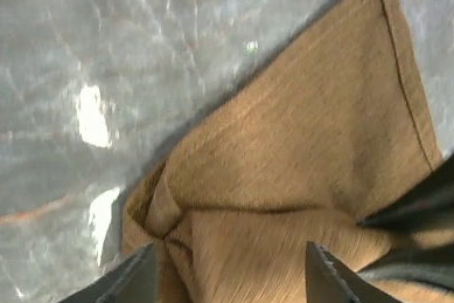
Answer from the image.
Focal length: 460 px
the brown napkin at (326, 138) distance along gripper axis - 10 centimeters
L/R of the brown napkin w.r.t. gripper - Right
